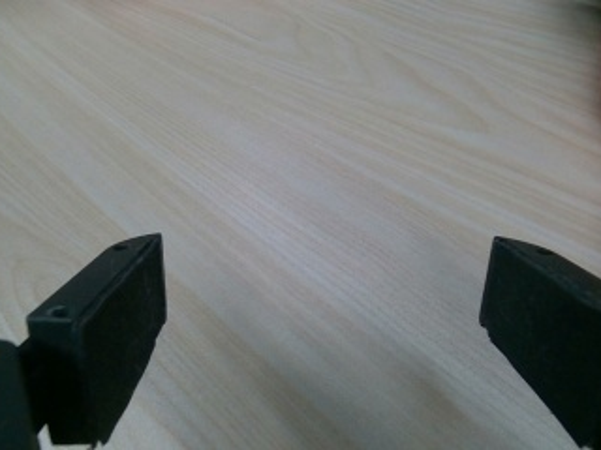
Find the distance between the spot at pixel (158, 274) and the camera.

It's about 9 centimeters away.

Tell me if the spot at pixel (153, 29) is beyond 40 centimeters from the camera. Return a boolean.

false

What's the depth of the spot at pixel (551, 177) in this frame?

16 centimeters from the camera.

Which one is deeper in the image, the spot at pixel (399, 342) or the spot at pixel (42, 42)?

The spot at pixel (42, 42), it's more distant.

Estimate how far from the lens the spot at pixel (59, 79) is.

Maybe 22 centimeters.

Give the depth of the spot at pixel (205, 32) relative to the camera.

It's about 23 centimeters away.

What is the distance between the spot at pixel (59, 79) and the spot at pixel (551, 177), measured point to point?

I get 24 centimeters.

